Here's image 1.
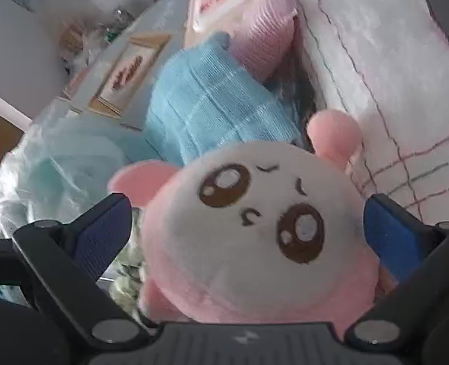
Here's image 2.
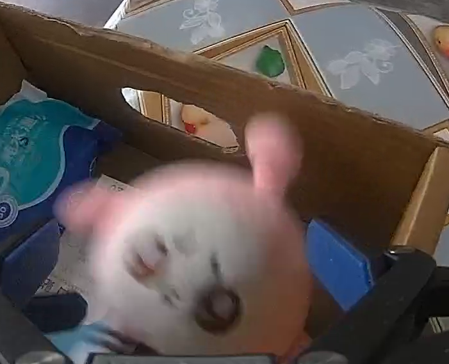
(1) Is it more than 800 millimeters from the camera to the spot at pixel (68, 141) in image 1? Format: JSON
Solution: {"value": false}
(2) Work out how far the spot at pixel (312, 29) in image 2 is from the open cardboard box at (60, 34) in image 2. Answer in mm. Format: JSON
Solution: {"value_mm": 214}
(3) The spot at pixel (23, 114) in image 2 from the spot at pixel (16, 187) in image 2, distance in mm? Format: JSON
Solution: {"value_mm": 57}
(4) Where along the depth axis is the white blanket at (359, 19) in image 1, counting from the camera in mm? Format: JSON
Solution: {"value_mm": 240}
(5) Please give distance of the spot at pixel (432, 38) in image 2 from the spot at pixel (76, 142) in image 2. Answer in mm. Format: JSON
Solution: {"value_mm": 296}
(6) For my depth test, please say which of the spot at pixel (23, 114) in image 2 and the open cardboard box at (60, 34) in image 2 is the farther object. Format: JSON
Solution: {"value": "spot at pixel (23, 114) in image 2"}
